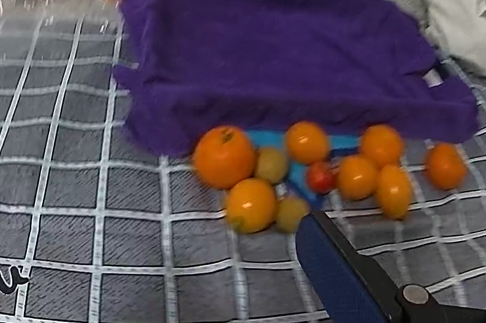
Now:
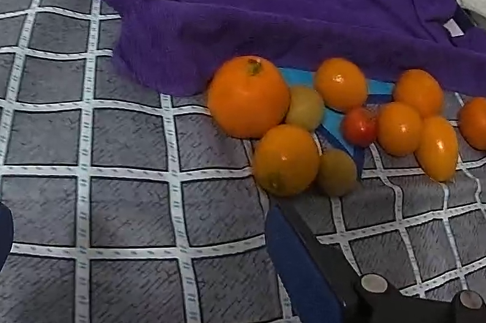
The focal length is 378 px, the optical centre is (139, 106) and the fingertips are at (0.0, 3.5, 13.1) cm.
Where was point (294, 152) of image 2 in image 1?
[255, 200]
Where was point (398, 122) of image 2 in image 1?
[353, 173]
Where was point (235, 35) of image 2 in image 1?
[219, 107]
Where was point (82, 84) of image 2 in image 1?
[100, 148]
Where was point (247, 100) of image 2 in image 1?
[219, 161]
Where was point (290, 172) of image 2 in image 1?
[250, 215]
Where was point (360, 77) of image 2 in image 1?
[322, 137]
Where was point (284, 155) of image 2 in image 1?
[246, 203]
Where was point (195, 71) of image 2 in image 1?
[186, 137]
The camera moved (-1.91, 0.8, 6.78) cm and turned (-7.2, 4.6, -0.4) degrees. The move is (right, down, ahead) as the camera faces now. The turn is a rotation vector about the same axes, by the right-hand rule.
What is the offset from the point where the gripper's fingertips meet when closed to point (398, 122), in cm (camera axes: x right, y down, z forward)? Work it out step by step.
In image 1: (353, 173)
Lens distortion: too large to triangulate
Depth by eye: about 18.2 cm
Right of the camera: about 15.0 cm
Down from the camera: about 0.9 cm
From the fingertips = (right, down, depth) - fingertips = (15.0, 0.9, 18.2) - (0.0, 3.5, 13.1) = (15.0, -2.6, 5.1) cm
Would closing now pinch that exact spot? no
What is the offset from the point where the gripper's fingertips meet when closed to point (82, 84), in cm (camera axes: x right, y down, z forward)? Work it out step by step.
In image 1: (100, 148)
Lens distortion: small
Corrected for the turn = (100, 148) rotated by (7.2, -4.6, 0.4) degrees = (69, 100)
Disparity in y = 100 - 84 = 16 px
Pixels from centre = 100 - 106 = -6 px
Depth = (focal length * move down - pixels from centre * move ahead) / disparity = (378 * 0.8 - (-6) * 6.78) / 16 = (302.4 - (-40.68)) / 16 = 343.08 / 16 = 21.4 cm
Right of the camera = (x - centre x) * depth / focal length = (82 - 139) * 21.4 / 378 = -3.2 cm
Down from the camera = (y - centre y) * depth / focal length = (84 - 106) * 21.4 / 378 = -1.2 cm
From the fingertips = (right, down, depth) - fingertips = (-3.2, -1.2, 21.4) - (0.0, 3.5, 13.1) = (-3.2, -4.7, 8.3) cm
Would closing now pinch that exact spot? no
